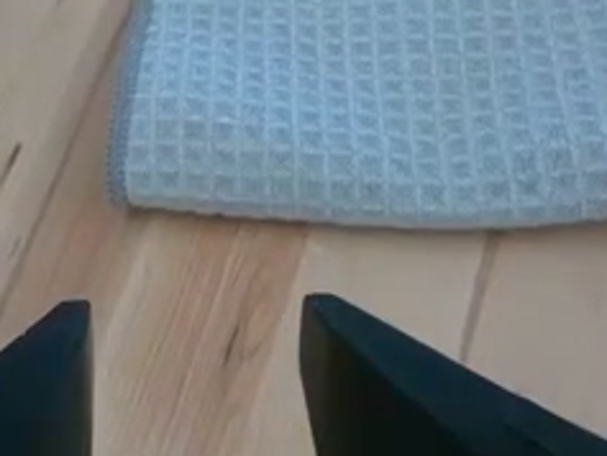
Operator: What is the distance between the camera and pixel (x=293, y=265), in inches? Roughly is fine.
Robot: Looks like 9 in.
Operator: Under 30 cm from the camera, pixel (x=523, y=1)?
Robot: Yes
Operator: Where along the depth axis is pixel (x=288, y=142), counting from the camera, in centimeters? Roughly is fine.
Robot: Around 23 cm.
